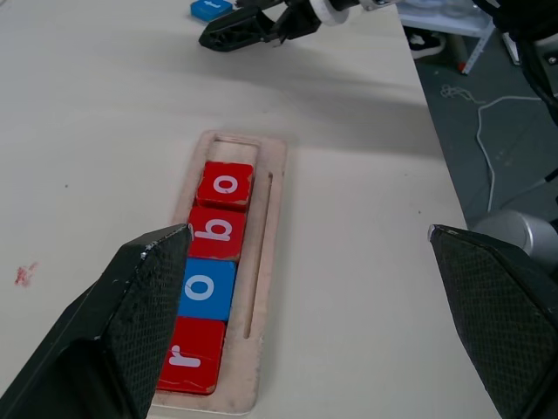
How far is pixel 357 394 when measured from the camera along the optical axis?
0.525 feet

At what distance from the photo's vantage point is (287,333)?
17.3cm

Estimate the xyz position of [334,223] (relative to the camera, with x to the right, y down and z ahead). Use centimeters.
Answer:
(3.4, 0.8, 21.2)

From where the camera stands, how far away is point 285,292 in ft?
0.606

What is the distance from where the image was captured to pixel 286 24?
0.271 meters

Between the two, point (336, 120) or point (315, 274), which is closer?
point (315, 274)

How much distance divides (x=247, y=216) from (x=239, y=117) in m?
0.087

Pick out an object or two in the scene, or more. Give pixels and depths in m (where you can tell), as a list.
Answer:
- wooden tray (261,288): 0.181 m
- blue block (210,10)

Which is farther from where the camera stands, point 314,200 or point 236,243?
point 314,200

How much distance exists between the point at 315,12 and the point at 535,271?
0.254 m

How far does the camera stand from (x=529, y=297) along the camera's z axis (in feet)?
0.206

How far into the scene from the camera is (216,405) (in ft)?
0.490

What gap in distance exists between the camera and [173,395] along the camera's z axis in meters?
0.149

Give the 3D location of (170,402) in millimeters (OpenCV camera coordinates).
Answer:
(-48, 84, 148)

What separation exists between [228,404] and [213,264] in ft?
0.219

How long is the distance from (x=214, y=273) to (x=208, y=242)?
0.060 ft

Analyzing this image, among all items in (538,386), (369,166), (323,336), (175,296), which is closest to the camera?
(538,386)

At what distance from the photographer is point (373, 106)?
0.278 metres
